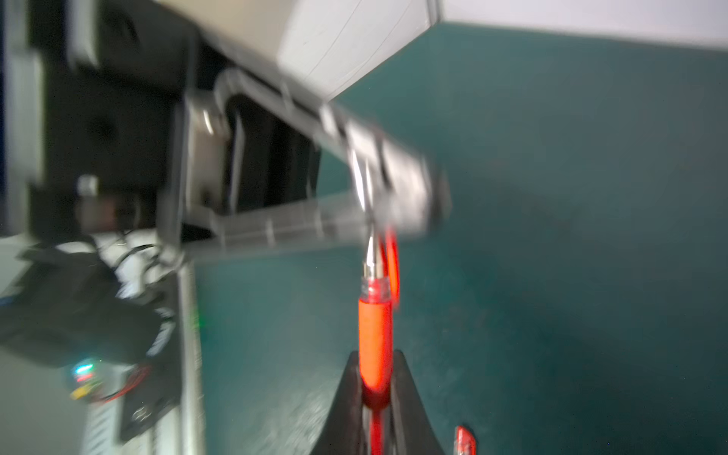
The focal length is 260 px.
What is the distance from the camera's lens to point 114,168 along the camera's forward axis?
0.239ft

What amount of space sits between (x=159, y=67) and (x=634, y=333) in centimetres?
30.3

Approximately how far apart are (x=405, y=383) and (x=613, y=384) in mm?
200

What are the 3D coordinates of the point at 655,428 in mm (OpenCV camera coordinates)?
(178, 121, 160)

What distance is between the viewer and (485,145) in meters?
0.345

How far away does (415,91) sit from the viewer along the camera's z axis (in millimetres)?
484

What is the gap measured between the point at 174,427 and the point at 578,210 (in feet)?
1.501

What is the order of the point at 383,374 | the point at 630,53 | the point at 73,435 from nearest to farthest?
the point at 383,374
the point at 73,435
the point at 630,53

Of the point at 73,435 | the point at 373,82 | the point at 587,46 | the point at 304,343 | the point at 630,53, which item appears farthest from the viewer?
the point at 373,82

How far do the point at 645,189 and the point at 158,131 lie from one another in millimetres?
367

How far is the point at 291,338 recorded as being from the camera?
277 millimetres

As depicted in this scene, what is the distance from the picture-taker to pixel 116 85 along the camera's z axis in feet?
0.231

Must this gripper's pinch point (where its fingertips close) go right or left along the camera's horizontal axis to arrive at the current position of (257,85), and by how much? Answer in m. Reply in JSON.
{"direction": "left", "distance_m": 0.036}

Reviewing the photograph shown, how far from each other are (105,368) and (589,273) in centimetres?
54.9

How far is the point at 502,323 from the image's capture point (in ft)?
0.719

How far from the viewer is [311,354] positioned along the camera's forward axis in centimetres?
26.0

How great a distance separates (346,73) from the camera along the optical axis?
0.607 m

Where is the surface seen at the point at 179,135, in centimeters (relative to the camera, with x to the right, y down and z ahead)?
(-5.8, -2.5, 7.7)

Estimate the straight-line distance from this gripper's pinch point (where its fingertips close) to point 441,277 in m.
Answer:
0.180

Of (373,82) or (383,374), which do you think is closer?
(383,374)

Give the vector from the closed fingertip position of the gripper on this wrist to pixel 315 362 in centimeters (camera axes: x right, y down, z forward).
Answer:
(-5.6, 7.9, 15.8)

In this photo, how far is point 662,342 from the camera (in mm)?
180

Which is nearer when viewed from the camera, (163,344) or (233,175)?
(233,175)

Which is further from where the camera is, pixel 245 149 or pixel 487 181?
pixel 487 181

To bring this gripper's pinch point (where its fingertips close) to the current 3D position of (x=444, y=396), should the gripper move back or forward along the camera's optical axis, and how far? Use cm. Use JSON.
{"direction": "forward", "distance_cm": 10.9}

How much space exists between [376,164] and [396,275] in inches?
1.27

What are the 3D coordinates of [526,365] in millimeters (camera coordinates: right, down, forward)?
(121, 104, 198)
